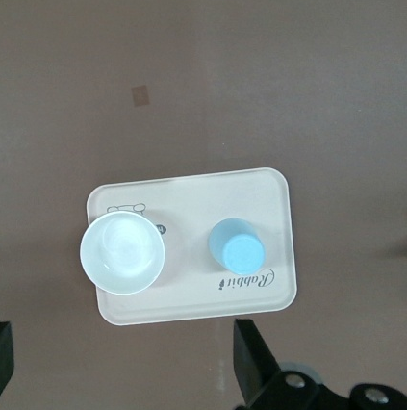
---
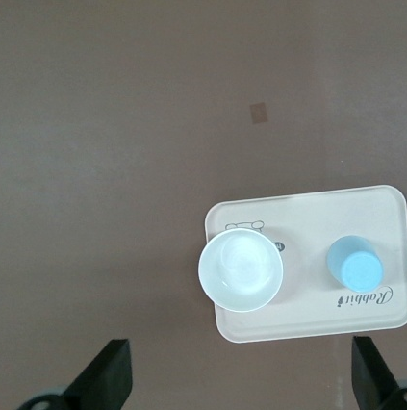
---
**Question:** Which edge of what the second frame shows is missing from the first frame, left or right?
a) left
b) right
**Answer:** a

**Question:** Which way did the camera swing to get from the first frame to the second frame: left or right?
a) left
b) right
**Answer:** a

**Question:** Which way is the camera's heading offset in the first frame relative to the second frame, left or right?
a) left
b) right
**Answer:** b

